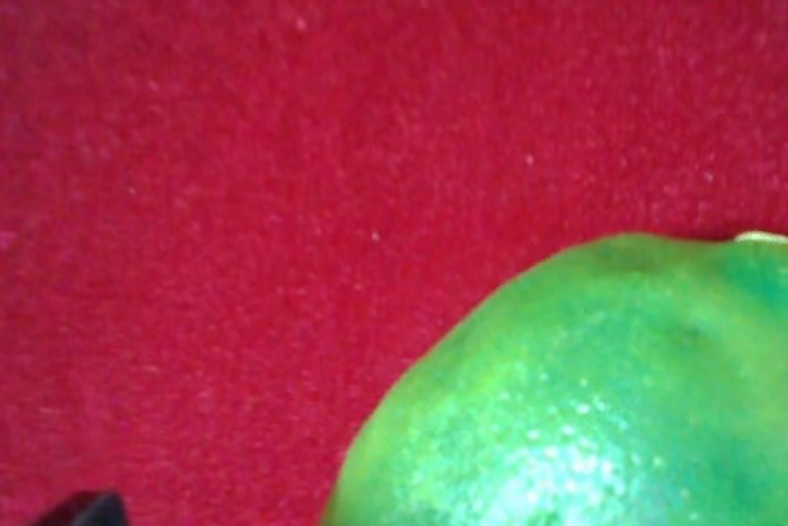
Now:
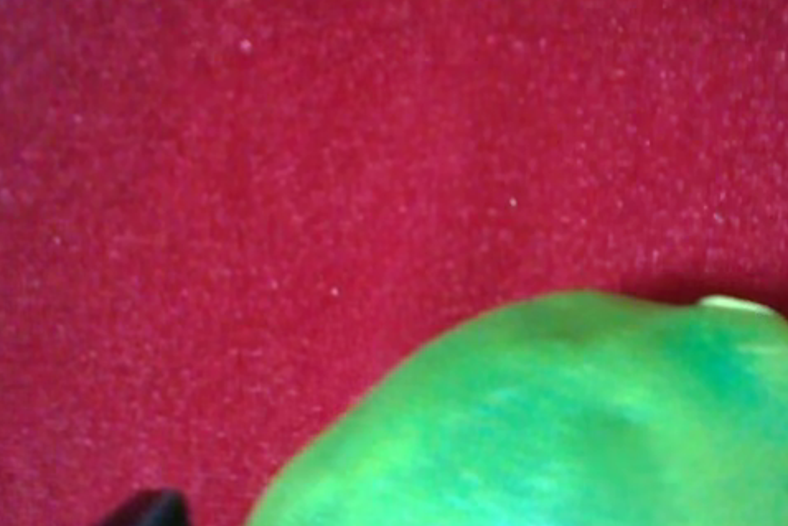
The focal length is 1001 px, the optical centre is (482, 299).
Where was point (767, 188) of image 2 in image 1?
[750, 150]
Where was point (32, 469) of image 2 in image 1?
[99, 396]
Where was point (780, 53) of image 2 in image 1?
[761, 35]
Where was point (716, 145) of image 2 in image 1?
[706, 113]
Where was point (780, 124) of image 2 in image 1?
[761, 95]
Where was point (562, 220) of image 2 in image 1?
[574, 176]
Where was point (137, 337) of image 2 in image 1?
[198, 278]
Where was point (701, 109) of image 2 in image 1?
[693, 82]
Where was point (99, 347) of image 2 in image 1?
[164, 286]
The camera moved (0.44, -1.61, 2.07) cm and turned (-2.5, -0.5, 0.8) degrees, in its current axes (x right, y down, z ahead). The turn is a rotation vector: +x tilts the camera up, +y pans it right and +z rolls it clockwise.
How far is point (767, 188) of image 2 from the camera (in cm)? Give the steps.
Match in image 1: (750, 150)
Lens distortion: small
With the camera's turn undone = (750, 150) rotated by (2.5, 0.5, -0.8) degrees = (759, 101)
Parallax in y = 101 − 188 = -87 px
Pixels from centre = 101 − 299 = -198 px
Depth = (focal length × move down − pixels from centre × move ahead) ÷ parallax = (1001 × (-1.61) − (-198) × 2.07) ÷ (-87) = (-1611.61 − (-409.86)) ÷ (-87) = -1201.75 ÷ (-87) = 13.8 cm
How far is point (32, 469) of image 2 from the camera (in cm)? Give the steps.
Match in image 1: (99, 396)
Lens distortion: small
With the camera's turn undone = (99, 396) rotated by (2.5, 0.5, -0.8) degrees = (111, 357)
Parallax in y = 357 − 469 = -112 px
Pixels from centre = 357 − 299 = 58 px
Depth = (focal length × move down − pixels from centre × move ahead) ÷ parallax = (1001 × (-1.61) − 58 × 2.07) ÷ (-112) = (-1611.61 − 120.06) ÷ (-112) = -1731.67 ÷ (-112) = 15.5 cm
